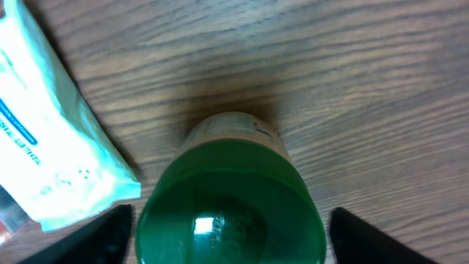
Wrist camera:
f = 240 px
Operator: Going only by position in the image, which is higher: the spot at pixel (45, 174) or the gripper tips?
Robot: the spot at pixel (45, 174)
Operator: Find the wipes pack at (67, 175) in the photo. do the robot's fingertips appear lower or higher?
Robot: lower
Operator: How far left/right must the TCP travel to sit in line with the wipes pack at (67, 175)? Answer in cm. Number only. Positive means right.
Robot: -10.1
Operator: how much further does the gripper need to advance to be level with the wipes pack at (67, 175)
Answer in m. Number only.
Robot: 0.048
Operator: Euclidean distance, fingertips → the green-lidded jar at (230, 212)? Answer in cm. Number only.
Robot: 2.7
